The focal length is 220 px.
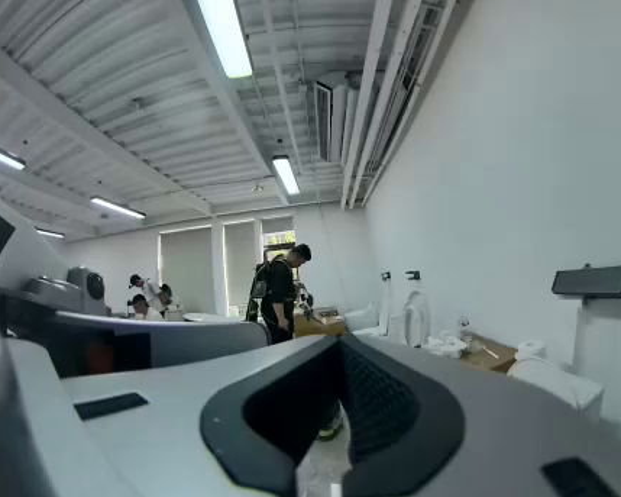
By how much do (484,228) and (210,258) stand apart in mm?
4785

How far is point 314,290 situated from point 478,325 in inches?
129.93

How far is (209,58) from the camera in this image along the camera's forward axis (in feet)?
3.860

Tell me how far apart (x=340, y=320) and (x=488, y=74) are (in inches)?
131.40

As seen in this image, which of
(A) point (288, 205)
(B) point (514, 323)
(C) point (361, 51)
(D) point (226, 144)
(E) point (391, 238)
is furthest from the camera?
(A) point (288, 205)

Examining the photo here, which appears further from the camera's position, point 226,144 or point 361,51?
point 226,144

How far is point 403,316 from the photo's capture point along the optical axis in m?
1.705

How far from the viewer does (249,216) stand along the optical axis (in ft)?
15.439

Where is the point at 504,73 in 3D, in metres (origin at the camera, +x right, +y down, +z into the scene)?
(0.867, -0.801, 0.581)

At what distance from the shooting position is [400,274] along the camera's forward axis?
8.718 ft

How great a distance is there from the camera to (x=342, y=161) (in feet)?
8.926

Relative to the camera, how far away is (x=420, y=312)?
1.476 m

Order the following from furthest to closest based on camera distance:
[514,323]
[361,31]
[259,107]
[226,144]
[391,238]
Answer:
[391,238] > [226,144] > [259,107] > [361,31] > [514,323]

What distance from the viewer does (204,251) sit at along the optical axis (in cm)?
466.0

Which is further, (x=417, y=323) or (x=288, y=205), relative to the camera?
(x=288, y=205)

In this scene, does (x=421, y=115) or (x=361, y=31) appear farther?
(x=421, y=115)

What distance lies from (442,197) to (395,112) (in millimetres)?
978

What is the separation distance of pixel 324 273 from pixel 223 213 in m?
2.476

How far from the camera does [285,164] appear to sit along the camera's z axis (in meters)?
2.549

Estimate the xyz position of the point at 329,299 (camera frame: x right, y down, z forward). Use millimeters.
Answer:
(348, 977, 4188)

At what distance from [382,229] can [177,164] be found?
10.284 feet

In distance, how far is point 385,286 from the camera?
10.601 feet

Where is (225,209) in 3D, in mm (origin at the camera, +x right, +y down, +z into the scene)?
(-1840, -811, 4595)
